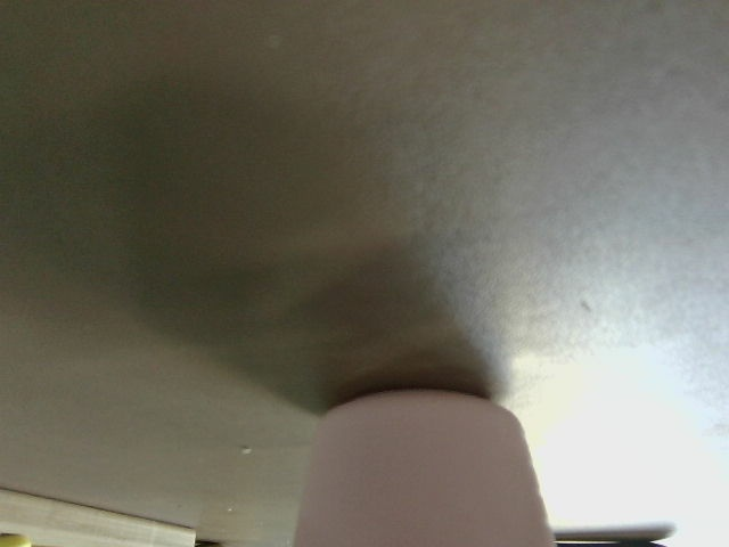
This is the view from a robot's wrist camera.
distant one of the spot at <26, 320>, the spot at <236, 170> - The spot at <26, 320>
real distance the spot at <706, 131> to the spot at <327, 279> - 58 mm
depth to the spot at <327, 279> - 90 mm
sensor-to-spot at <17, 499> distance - 262 mm
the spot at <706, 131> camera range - 62 mm
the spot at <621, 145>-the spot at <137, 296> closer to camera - The spot at <621, 145>
